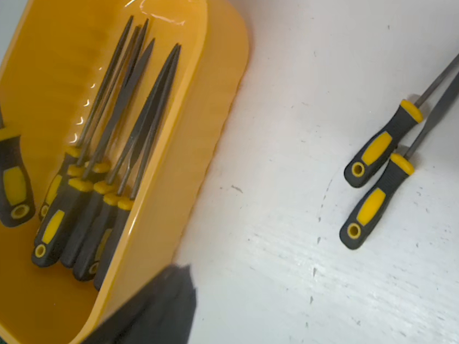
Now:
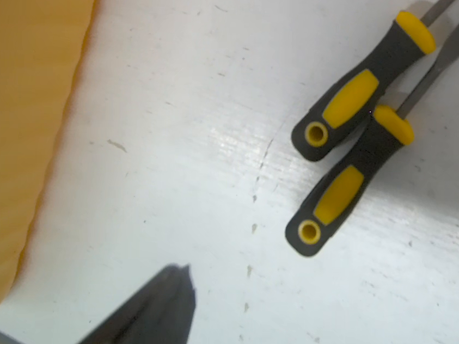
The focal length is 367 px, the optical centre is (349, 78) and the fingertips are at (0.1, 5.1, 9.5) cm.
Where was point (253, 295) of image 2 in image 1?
[316, 290]
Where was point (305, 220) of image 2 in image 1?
[351, 223]
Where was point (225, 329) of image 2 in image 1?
[296, 319]
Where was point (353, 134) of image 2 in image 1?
[379, 170]
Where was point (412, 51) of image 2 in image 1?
[410, 121]
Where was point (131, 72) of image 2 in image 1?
[249, 143]
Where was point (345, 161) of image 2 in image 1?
[375, 186]
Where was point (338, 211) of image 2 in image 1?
[371, 216]
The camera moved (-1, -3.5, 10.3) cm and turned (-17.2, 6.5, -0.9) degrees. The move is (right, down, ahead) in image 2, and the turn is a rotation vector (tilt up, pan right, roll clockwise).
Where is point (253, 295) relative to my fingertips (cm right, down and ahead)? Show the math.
Match in image 1: (316, 290)
Lens distortion: small
Corrected for the turn = (316, 290) rotated by (17.2, -6.5, 0.9) degrees = (277, 163)
Disparity in y = 163 - 295 = -132 px
Pixels from centre = 163 - 78 = 85 px
Depth = (focal length × move down - pixels from centre × move ahead) / disparity = (367 × (-3.5) - 85 × 10.3) / (-132) = (-1284.5 - 875.5) / (-132) = -2160 / (-132) = 16.4 cm
Right of the camera ≈ -4.3 cm
Down from the camera ≈ 9.1 cm
From the fingertips = (right, down, depth) - fingertips = (-4.3, 9.1, 16.4) - (0.1, 5.1, 9.5) = (-4.4, 4.0, 6.9) cm
If I closed now, would that point be between the fingertips? no
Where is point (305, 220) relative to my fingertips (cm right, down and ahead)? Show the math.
Match in image 1: (351, 223)
Lens distortion: small
Corrected for the turn = (351, 223) rotated by (17.2, -6.5, 0.9) degrees = (309, 106)
Disparity in y = 106 - 220 = -114 px
Pixels from centre = 106 - 78 = 28 px
Depth = (focal length × move down - pixels from centre × move ahead) / disparity = (367 × (-3.5) - 28 × 10.3) / (-114) = (-1284.5 - 288.4) / (-114) = -1572.9 / (-114) = 13.8 cm
Right of the camera ≈ -1.7 cm
Down from the camera ≈ 5.0 cm
From the fingertips = (right, down, depth) - fingertips = (-1.7, 5.0, 13.8) - (0.1, 5.1, 9.5) = (-1.8, -0.1, 4.3) cm
If I closed now, would that point be between the fingertips? no
